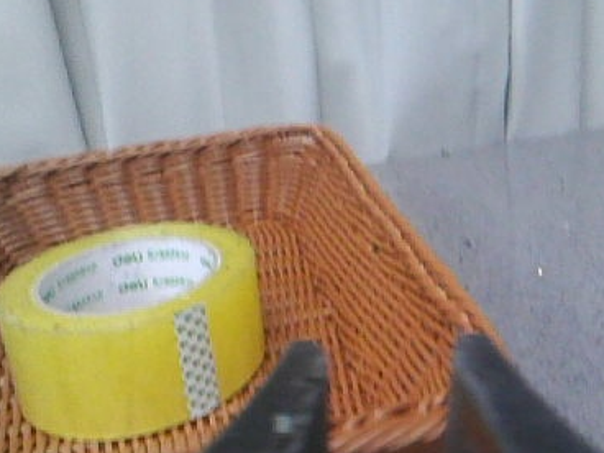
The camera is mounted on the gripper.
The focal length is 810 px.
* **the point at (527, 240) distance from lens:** 51 centimeters
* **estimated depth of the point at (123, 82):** 62 centimeters
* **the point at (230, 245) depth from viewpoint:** 39 centimeters
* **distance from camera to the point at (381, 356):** 35 centimeters
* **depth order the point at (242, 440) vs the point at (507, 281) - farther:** the point at (507, 281)
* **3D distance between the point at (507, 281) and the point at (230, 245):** 17 centimeters
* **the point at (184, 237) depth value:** 40 centimeters
